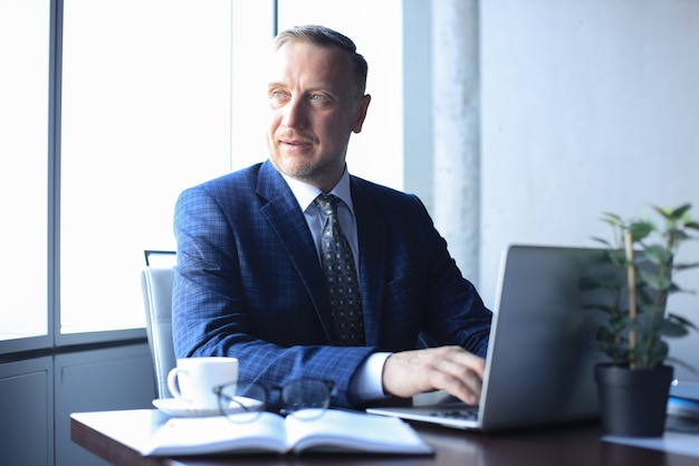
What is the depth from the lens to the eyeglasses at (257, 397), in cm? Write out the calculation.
Edges: (218, 402), (331, 398)
Physical span parallel to the image plane ~ 17.5 cm
Span in the image = sqrt((331 - 218)**2 + (402 - 398)**2) = 113 px
Focal length ~ 770 px
Distance from the camera = focal length * physical span / span in the image = 770 * 17.5 / 113 = 119.2 cm
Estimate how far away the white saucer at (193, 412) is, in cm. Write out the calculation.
Edges: (156, 408), (262, 406)
Physical span parallel to the image plane ~ 16.8 cm
Span in the image = sqrt((262 - 156)**2 + (408 - 406)**2) = 106 px
Distance from the camera = focal length * physical span / span in the image = 770 * 16.8 / 106 = 122.0 cm
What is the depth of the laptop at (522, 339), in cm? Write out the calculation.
Edges: (369, 410), (600, 412)
Physical span parallel to the image plane ~ 33.0 cm
Span in the image = sqrt((600 - 369)**2 + (412 - 410)**2) = 231 px
Distance from the camera = focal length * physical span / span in the image = 770 * 33.0 / 231 = 110.0 cm
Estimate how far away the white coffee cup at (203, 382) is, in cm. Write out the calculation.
Edges: (167, 379), (237, 379)
Physical span parallel to the image plane ~ 11.2 cm
Span in the image = 237 - 167 = 70 px
Distance from the camera = focal length * physical span / span in the image = 770 * 11.2 / 70 = 123.2 cm
